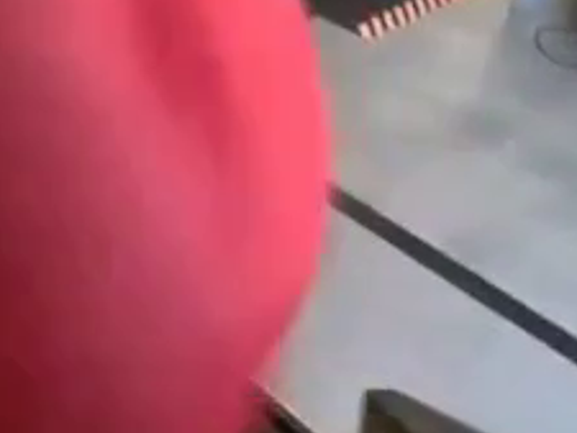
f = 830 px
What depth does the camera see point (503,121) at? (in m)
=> ~2.48 m.
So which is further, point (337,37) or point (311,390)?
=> Point (337,37).
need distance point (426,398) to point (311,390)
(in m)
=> ~0.22 m.
